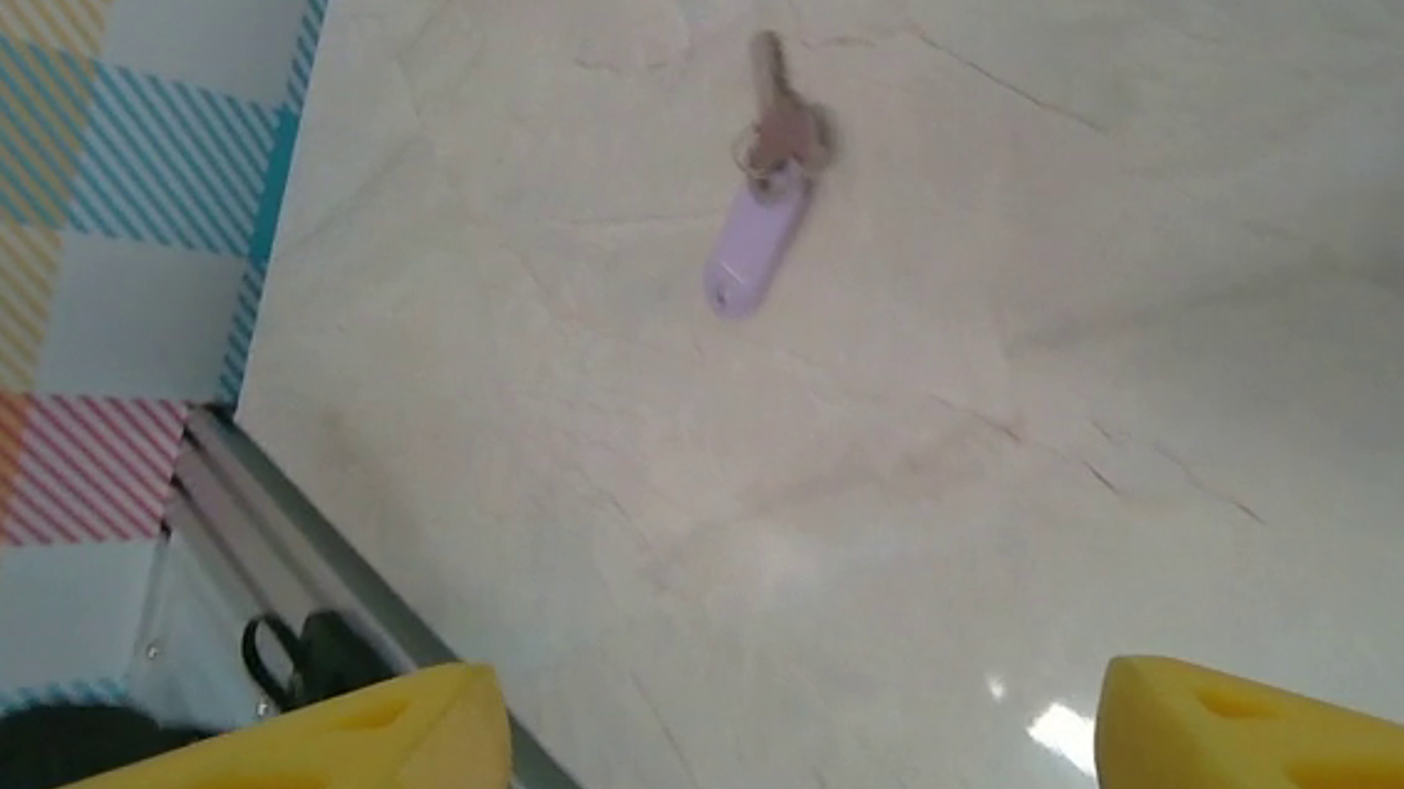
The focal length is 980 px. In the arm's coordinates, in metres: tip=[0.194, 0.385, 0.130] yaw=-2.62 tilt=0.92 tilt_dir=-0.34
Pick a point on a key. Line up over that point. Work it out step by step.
Key: pixel (762, 229)
Going straight down, the gripper lands at: (1211, 617)
Error right in the picture ≈ -0.107 m
Error up in the picture ≈ 0.097 m
Picture right, in the arm's axes = (cos(yaw), sin(yaw)) = (cos(-2.62), sin(-2.62)) = (-0.867, -0.498)
Picture up, in the arm's axes = (-sin(yaw), cos(yaw)) = (0.498, -0.867)
Move = error right × picture right + error up × picture up = -0.107 × (-0.867, -0.498) + 0.097 × (0.498, -0.867) = (0.141, -0.031) m
Goal = tip + move = (0.194, 0.385) + (0.141, -0.031) = (0.335, 0.354) m
Distance to move = √(0.141² + (-0.031)²) = 0.144 m
Lined up to begin with (within 0.02 m)? 0.144 ≥ 0.02, so no
